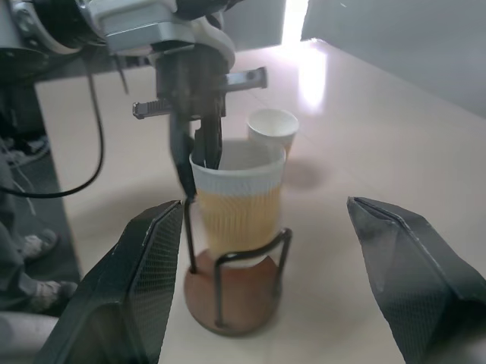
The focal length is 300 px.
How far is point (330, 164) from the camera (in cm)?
46.3
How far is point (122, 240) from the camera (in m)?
0.072
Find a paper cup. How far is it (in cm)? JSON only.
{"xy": [270, 125], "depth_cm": 40.5}
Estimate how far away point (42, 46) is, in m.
0.247
